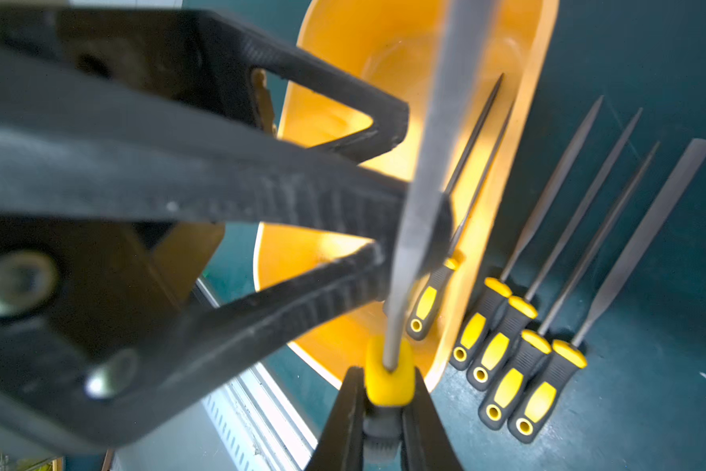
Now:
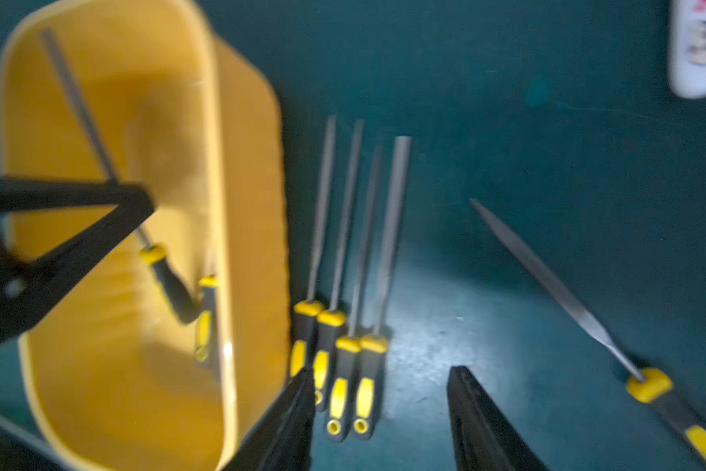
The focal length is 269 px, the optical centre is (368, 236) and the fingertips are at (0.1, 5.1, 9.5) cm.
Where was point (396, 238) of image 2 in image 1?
[643, 254]
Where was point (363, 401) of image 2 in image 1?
[536, 404]
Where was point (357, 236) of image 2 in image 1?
[584, 235]
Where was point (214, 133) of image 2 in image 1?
[529, 90]
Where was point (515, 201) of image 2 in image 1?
out of view
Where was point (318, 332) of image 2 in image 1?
[504, 315]
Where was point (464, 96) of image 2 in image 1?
out of view
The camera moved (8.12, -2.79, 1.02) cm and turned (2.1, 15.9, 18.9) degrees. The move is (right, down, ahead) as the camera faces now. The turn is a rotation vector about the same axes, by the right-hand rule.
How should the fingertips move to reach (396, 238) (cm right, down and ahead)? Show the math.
Match in image 1: (643, 254)
Lens distortion: small
Without the rotation = (643, 254) rotated by (-2.1, -15.9, -18.9) degrees = (517, 198)
Shift in x = 517 − 396 = 121 px
Pixels from centre = 517 − 368 = 149 px
Depth = (focal length × move right − pixels from centre × move ahead) / shift = (269 × 8.12 − 149 × 1.02) / 121 = (2184.28 − 151.98) / 121 = 2032.3 / 121 = 16.8 cm
Right of the camera = (x − centre x) × depth / focal length = (396 − 368) × 16.8 / 269 = 1.7 cm
Down from the camera = (y − centre y) × depth / focal length = (238 − 236) × 16.8 / 269 = 0.1 cm
From the fingertips = (right, down, depth) − fingertips = (1.7, 0.1, 16.8) − (0.1, 5.1, 9.5) = (1.6, -5.0, 7.3) cm
Is that point where the fingertips would close? no
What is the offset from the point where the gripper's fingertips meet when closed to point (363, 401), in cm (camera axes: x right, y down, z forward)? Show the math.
Match in image 1: (536, 404)
Lens distortion: small
Without the rotation = (536, 404) rotated by (-2.1, -15.9, -18.9) degrees = (488, 348)
Shift in x = 488 − 363 = 125 px
Pixels from centre = 488 − 368 = 120 px
Depth = (focal length × move right − pixels from centre × move ahead) / shift = (269 × 8.12 − 120 × 1.02) / 125 = (2184.28 − 122.4) / 125 = 2061.88 / 125 = 16.5 cm
Right of the camera ≈ -0.3 cm
Down from the camera ≈ 9.4 cm
From the fingertips = (right, down, depth) − fingertips = (-0.3, 9.4, 16.5) − (0.1, 5.1, 9.5) = (-0.4, 4.3, 7.0) cm
Is that point where the fingertips would close? no
